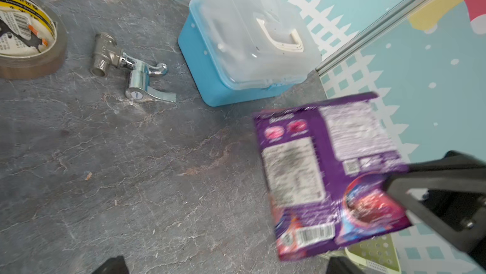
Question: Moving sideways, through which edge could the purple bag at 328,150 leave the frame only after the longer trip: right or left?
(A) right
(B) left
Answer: (B) left

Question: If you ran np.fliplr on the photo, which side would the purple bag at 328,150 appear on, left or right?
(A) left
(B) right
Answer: (A) left

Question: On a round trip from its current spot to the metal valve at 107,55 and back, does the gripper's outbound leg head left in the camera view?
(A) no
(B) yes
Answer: (B) yes

